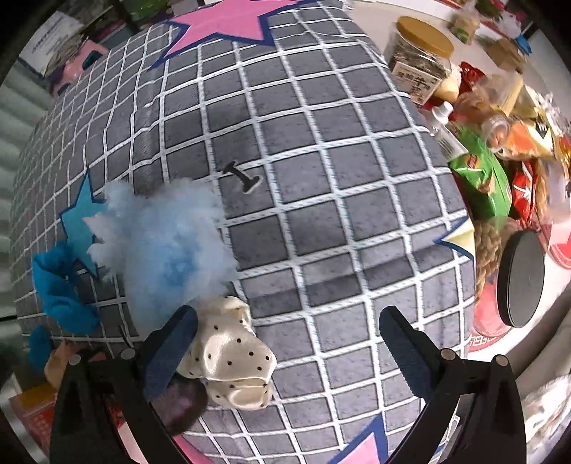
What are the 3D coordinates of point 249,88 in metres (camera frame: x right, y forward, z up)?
(-0.034, 0.156, 0.136)

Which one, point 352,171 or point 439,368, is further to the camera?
point 352,171

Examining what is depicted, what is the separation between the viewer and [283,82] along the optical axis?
0.154 m

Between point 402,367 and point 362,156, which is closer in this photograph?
point 402,367

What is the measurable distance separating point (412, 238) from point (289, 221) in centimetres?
9.1

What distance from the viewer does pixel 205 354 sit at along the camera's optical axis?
0.332 feet

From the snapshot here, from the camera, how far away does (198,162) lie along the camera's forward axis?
0.518 ft

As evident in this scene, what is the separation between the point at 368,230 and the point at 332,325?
0.072 metres

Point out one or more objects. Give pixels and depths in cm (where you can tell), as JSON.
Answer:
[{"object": "cream polka-dot scrunchie", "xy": [232, 357], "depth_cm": 10.6}, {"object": "black-lidded jar", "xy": [517, 278]}]

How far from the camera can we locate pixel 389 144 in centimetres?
14.5

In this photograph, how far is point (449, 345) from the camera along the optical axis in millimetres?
136

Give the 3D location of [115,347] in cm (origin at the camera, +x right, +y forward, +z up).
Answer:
(-18.6, 16.3, -11.3)

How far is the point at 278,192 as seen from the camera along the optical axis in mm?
152

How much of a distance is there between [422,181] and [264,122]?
0.131 metres

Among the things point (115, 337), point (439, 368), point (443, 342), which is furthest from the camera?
point (115, 337)

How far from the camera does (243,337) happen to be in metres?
0.112

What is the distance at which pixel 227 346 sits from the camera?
0.356 feet

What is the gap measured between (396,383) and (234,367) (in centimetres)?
13.6
